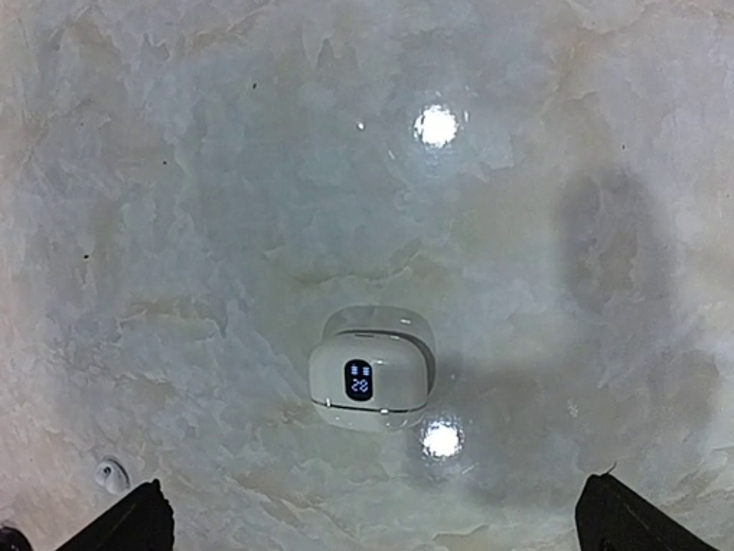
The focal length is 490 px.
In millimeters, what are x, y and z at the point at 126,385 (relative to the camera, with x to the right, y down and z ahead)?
(-153, 71, 283)

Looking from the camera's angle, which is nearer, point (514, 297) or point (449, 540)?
point (514, 297)

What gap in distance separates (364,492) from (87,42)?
30.8cm

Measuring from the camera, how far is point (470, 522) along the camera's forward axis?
0.23m

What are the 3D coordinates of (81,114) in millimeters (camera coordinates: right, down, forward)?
(-174, -97, 254)

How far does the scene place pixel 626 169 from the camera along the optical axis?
0.18 metres

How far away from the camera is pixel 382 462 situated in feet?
0.78

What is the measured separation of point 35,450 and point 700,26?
1.749 feet

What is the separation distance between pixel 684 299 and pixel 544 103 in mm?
103

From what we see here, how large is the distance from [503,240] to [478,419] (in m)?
0.08

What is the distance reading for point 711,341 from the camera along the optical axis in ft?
0.59

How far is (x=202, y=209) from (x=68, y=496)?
0.985 ft

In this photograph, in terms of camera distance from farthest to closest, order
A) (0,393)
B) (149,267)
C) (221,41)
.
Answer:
1. (0,393)
2. (149,267)
3. (221,41)

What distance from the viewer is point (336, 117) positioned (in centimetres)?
21.0

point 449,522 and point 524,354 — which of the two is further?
point 449,522

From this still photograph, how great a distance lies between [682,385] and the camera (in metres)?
0.19

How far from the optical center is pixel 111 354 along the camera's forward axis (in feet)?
0.92

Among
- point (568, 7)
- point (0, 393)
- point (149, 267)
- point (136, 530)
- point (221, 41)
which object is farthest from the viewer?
point (0, 393)

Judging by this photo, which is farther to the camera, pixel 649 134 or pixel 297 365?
pixel 297 365

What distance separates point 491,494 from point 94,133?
11.68 inches

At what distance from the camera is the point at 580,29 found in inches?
6.80

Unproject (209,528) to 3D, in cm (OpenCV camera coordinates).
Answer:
(-10.5, 17.0, 28.9)

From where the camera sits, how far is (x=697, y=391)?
0.611 feet
